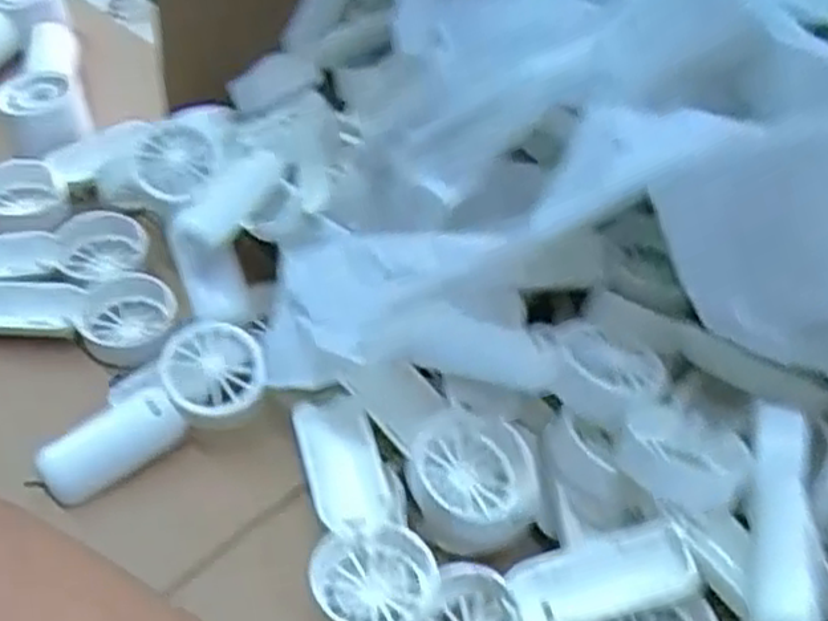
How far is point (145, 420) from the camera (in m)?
0.420
